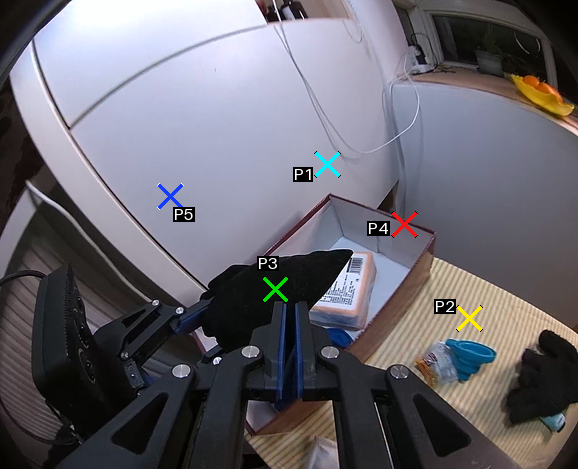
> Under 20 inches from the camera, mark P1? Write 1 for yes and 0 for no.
1
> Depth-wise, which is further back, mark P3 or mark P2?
mark P2
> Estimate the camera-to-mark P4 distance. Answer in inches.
10.4
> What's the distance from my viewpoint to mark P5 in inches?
9.5
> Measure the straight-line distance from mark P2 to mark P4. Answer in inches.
6.7
